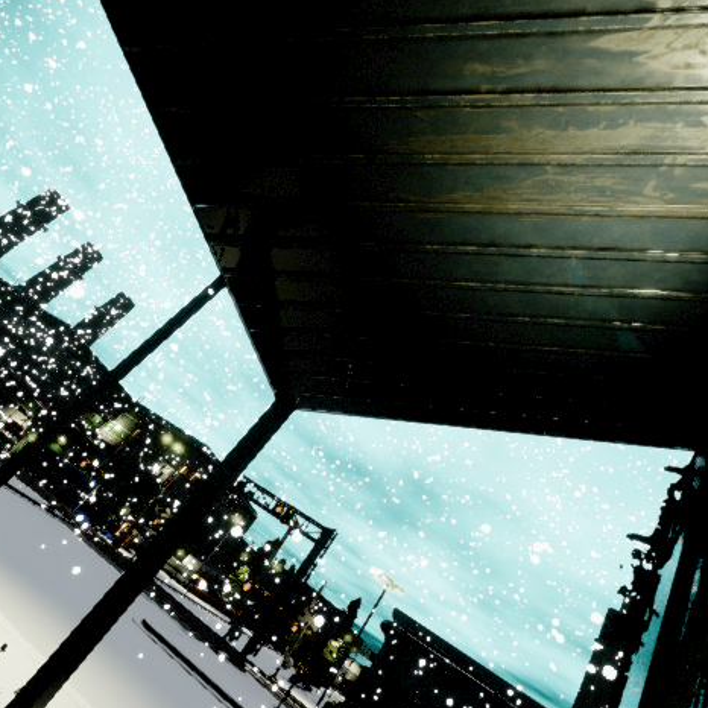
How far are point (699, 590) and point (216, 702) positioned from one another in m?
17.3

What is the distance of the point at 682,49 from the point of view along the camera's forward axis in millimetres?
3304

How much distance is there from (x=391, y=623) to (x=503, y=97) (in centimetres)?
5125

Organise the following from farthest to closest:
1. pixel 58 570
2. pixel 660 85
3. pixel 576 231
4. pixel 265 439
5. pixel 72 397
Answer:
pixel 72 397, pixel 58 570, pixel 265 439, pixel 576 231, pixel 660 85

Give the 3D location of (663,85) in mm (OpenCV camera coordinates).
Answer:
(2231, -1921, 3489)

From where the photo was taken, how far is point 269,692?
26151mm

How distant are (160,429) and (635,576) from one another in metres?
69.6

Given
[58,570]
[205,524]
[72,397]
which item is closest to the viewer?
[58,570]

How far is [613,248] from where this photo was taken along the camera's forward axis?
179 inches

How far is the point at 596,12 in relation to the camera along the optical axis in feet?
10.7

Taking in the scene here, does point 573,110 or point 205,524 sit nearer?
point 573,110

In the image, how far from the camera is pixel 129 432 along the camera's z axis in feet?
229

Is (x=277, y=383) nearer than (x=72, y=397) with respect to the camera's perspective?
Yes

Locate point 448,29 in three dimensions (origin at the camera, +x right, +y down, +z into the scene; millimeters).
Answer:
(686, -2297, 3528)

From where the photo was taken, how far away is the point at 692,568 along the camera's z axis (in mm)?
5300

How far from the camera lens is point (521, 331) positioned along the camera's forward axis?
565cm

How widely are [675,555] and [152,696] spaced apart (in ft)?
41.6

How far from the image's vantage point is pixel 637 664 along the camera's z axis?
16.8 ft

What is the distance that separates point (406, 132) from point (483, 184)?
822 mm

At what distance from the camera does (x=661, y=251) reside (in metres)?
4.47

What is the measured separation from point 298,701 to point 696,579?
113 ft

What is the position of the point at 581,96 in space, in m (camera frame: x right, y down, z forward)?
(1.71, -1.92, 3.66)

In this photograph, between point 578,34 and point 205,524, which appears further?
point 205,524
